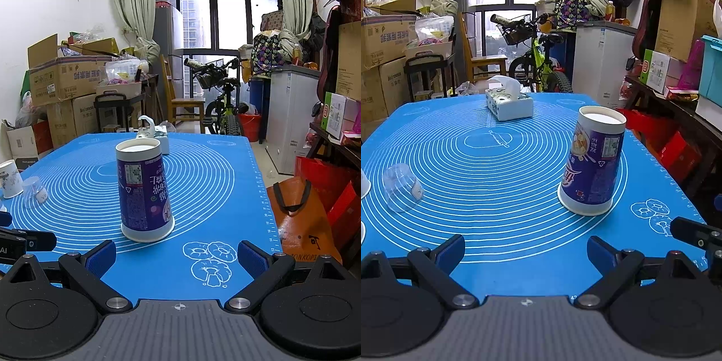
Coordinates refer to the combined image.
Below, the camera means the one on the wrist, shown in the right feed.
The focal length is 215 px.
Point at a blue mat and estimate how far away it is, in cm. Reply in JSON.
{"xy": [497, 177], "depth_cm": 32.5}
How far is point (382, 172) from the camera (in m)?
0.333
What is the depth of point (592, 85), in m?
1.434
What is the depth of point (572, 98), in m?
0.651
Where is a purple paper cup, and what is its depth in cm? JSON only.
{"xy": [592, 163], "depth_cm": 22.8}
